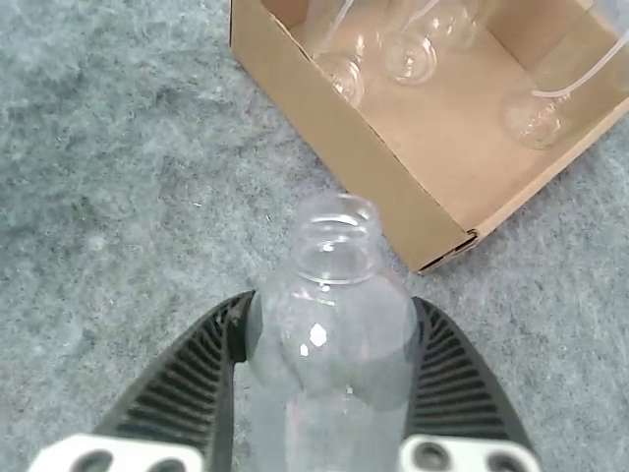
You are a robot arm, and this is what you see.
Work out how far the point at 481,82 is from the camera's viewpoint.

Approx. 26.9 centimeters.

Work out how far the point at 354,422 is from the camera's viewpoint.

Approx. 11.3 centimeters.

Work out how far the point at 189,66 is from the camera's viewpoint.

Approx. 22.7 centimeters.

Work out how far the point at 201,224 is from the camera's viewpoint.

Approx. 20.1 centimeters.

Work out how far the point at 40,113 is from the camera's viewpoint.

Approx. 20.0 centimeters.

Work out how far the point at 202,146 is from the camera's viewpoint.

Approx. 21.4 centimeters.

